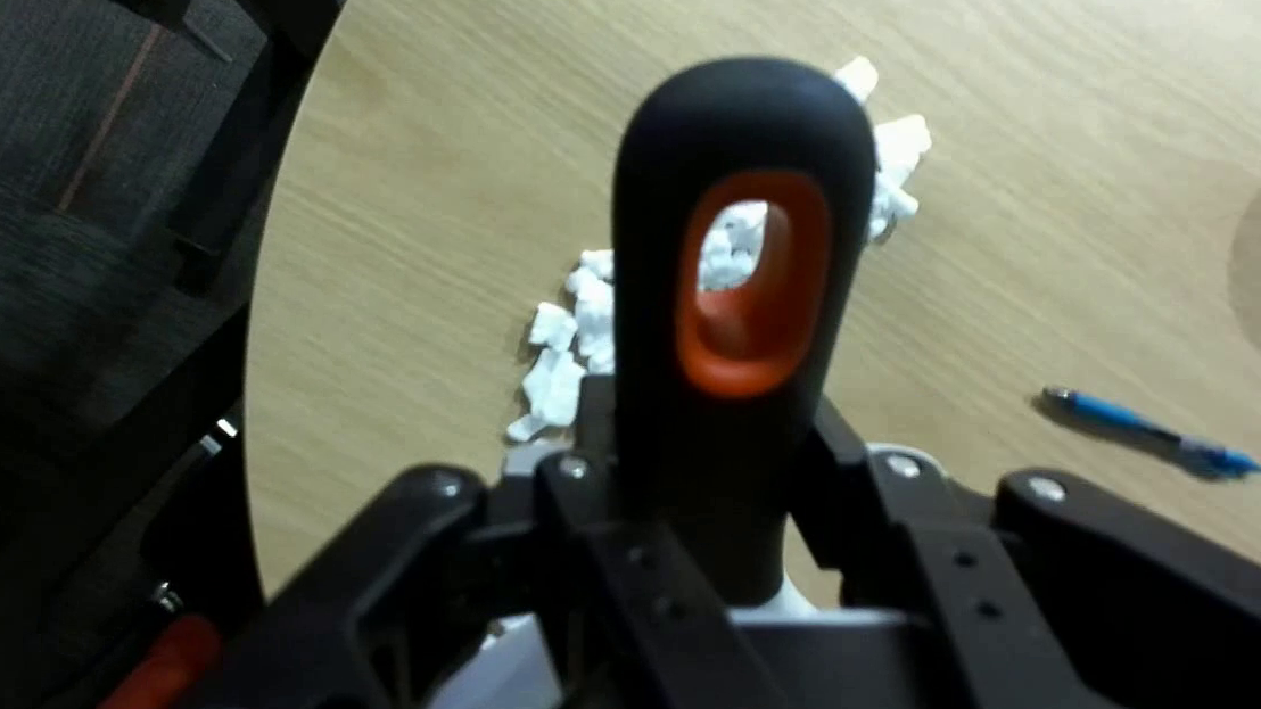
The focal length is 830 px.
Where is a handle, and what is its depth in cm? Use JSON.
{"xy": [747, 132], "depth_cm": 10.0}
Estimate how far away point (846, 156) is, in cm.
10.2
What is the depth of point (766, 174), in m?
0.102
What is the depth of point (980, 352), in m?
0.456
